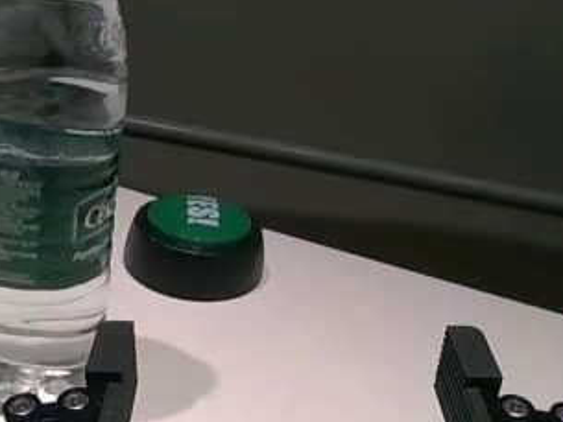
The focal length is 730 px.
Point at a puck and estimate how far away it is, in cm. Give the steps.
Pixel: (194, 246)
Opposite edges: (126, 246), (261, 246)
Size in the image = 261 − 126 = 135 px
Real size ≈ 7.8 cm
Depth = focal length × real size ÷ size in the image = 730 × 7.8 ÷ 135 = 42.2 cm
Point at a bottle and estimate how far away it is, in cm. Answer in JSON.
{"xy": [37, 124], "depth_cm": 24.4}
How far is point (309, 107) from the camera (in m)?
0.948
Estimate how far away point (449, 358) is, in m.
0.164
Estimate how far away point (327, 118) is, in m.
0.951
